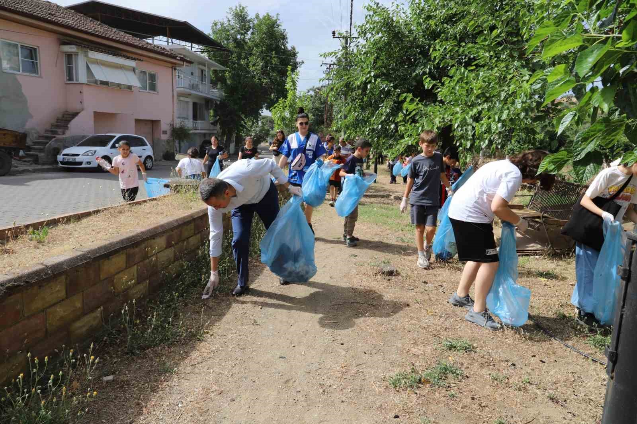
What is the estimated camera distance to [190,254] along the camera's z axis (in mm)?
4793

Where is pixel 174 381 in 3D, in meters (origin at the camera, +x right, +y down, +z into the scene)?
(-0.95, 1.11, 2.94)

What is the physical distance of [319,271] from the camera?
212 inches

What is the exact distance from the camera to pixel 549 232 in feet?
21.2

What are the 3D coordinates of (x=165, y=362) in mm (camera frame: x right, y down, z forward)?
(-1069, 1058, 3137)

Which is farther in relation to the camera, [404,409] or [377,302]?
[377,302]

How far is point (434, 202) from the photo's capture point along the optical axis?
544 cm

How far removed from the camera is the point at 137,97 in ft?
73.3

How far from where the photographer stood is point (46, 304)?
2707 millimetres

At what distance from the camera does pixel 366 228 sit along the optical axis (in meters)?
8.05

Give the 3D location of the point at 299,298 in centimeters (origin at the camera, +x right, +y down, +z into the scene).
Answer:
(-19, 87, 450)

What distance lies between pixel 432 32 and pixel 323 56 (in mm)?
2941

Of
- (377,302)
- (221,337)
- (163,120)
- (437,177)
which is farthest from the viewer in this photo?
(163,120)

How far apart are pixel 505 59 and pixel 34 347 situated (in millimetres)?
6702

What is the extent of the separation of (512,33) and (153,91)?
20.6 m

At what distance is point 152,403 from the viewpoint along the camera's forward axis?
2.70m

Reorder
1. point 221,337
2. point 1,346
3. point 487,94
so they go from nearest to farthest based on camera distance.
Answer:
point 1,346, point 221,337, point 487,94

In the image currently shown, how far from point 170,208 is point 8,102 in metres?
14.5

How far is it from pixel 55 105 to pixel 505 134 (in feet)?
58.3

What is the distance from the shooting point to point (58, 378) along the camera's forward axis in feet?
8.96

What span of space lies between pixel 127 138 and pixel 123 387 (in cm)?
1621

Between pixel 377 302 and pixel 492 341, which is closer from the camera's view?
pixel 492 341

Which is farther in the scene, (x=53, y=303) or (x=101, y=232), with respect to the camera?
(x=101, y=232)
